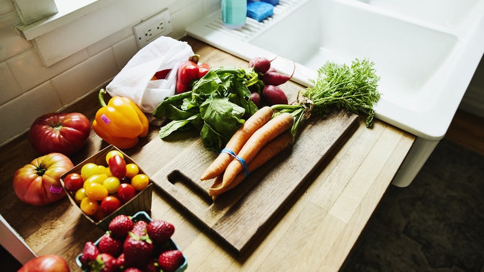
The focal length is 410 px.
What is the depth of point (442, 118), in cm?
75.7
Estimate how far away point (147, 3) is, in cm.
87.3
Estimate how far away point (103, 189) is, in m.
0.580
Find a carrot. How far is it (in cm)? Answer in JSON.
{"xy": [253, 163], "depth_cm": 69.2}
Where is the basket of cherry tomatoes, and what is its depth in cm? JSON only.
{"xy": [108, 186], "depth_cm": 58.8}
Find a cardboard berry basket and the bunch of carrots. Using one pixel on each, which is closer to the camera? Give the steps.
Cardboard berry basket: pixel (126, 207), depth ~ 58.6 cm
Bunch of carrots: pixel (250, 148), depth ~ 69.0 cm
Compare the depths: 58.6 < 69.0
Closer: cardboard berry basket
